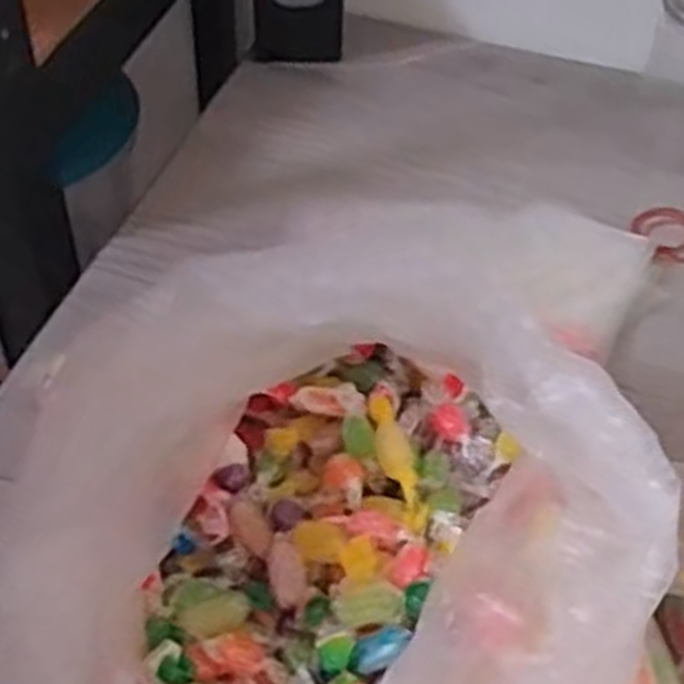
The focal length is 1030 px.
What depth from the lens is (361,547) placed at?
39.2 cm

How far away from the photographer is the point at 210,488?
40.9 centimetres

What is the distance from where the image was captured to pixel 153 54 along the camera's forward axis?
0.773 m

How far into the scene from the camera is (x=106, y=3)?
58.2 centimetres

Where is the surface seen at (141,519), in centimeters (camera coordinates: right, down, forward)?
(-7.1, 6.3, 37.2)

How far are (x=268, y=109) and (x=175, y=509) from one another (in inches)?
13.29

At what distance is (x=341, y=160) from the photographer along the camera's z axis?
0.620m

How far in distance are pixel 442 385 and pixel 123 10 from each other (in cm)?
31.0

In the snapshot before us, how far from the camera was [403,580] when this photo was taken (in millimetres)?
380

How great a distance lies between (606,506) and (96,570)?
17.5 centimetres

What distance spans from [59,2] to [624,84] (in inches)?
13.76

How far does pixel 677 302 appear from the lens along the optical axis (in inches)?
21.46

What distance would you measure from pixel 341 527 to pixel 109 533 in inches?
3.48

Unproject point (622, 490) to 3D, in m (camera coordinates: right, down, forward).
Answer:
(0.093, 0.049, 0.336)

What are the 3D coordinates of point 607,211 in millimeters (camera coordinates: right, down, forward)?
(163, -80, 622)

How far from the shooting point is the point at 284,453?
42.6 cm

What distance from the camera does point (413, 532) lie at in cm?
39.5
